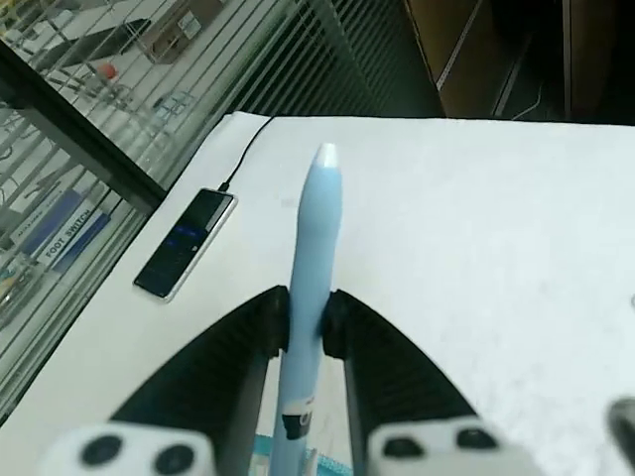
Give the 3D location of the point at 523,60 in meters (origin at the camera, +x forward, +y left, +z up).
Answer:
(1.433, -0.623, 0.566)

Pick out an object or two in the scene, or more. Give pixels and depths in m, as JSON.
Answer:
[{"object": "cabled phone", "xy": [187, 243], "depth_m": 0.611}, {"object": "white-covered table", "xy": [496, 217], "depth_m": 0.438}]

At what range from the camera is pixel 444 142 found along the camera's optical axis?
524 millimetres

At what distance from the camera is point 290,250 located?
53.0 centimetres

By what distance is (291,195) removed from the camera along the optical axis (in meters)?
0.586

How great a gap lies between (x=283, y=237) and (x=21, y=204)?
1.258ft

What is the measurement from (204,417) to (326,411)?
0.342 meters

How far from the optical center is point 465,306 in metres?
0.400

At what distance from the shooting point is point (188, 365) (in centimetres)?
9.3

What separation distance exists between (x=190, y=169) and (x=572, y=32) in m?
0.935

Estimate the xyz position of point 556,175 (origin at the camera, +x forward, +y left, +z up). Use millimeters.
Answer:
(437, -222, 62)

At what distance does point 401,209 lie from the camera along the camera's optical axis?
49.4cm

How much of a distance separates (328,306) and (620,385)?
300mm

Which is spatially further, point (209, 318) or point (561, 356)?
point (209, 318)

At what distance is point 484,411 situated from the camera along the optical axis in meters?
0.347

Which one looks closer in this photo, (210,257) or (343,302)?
(343,302)

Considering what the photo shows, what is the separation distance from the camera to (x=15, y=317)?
0.647 m
